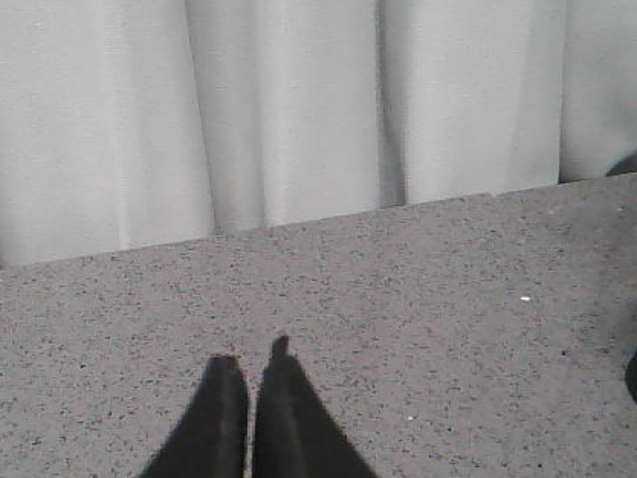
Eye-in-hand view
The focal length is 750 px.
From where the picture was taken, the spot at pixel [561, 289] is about 512 mm away.
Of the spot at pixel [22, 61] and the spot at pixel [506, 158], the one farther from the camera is the spot at pixel [506, 158].
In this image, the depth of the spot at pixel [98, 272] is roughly 514 mm.
